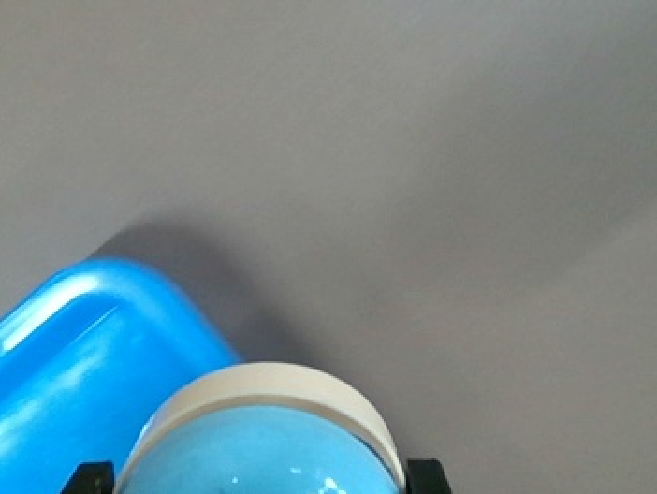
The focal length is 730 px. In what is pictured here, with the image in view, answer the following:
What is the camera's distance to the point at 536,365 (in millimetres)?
297

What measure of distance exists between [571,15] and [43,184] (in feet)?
0.710

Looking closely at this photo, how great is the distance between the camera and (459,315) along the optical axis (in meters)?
0.294

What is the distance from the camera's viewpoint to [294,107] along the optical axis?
0.281 metres

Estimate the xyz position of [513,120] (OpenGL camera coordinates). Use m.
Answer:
(0.071, 0.049, -0.279)

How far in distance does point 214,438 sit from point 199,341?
138 mm

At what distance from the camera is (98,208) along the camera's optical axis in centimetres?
29.1

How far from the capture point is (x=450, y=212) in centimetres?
28.6

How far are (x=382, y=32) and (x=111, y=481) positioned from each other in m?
0.192

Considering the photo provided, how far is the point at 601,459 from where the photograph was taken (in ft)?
0.996

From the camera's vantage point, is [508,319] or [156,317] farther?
[508,319]

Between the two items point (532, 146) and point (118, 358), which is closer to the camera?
point (532, 146)

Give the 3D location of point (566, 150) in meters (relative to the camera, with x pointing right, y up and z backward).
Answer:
(0.091, 0.037, -0.280)

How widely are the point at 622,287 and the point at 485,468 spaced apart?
3.68 inches

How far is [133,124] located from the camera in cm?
28.4

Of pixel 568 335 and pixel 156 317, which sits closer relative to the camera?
pixel 156 317

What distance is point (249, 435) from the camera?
132mm

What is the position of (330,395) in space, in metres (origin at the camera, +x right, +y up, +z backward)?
(0.000, -0.030, -0.148)

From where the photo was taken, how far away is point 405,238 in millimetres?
289

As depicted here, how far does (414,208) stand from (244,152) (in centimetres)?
7.1

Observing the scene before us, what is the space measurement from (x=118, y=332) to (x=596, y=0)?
0.747 feet
